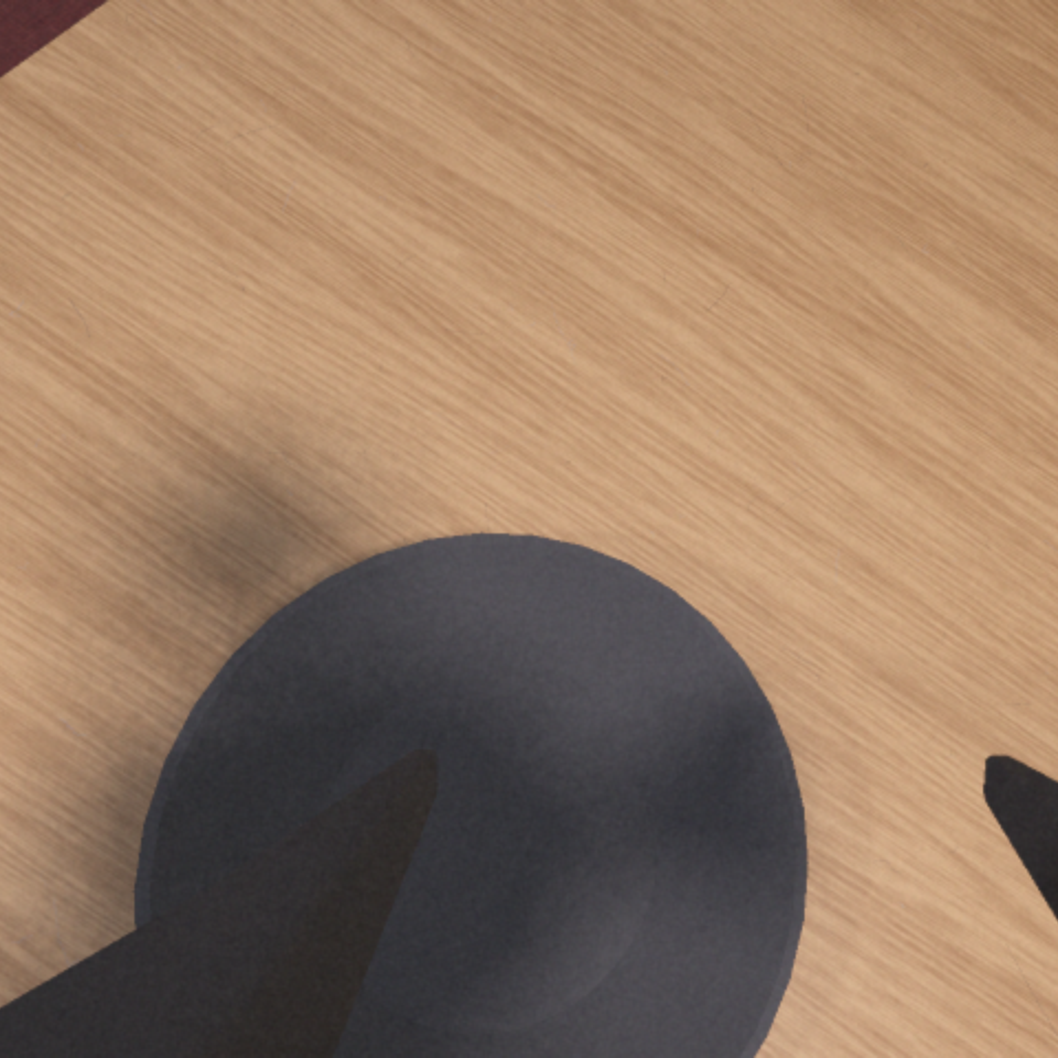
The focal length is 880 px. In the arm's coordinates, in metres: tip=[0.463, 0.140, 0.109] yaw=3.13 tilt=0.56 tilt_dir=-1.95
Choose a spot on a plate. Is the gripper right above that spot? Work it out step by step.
Plate: pixel (549, 814)
Where the gripper would land: (597, 795)
Gap right in the image ≈ -0.012 m
Gap up in the image ≈ -0.005 m
Image right, in the arm's axes = (cos(yaw), sin(yaw)) = (cos(3.13), sin(3.13)) = (-1.000, 0.012)
Image up, in the arm's axes = (-sin(yaw), cos(yaw)) = (-0.012, -1.000)
Move = gap right · image right + gap up · image up = -0.012 · (-1.000, 0.012) + (-0.005) · (-0.012, -1.000) = (0.012, 0.005) m
New position = tip + move = (0.463, 0.140) + (0.012, 0.005) = (0.475, 0.145) m
Distance to move = √(0.012² + 0.005²) = 0.013 m
Lined up (within 0.02 m)? 0.013 < 0.02, so yes
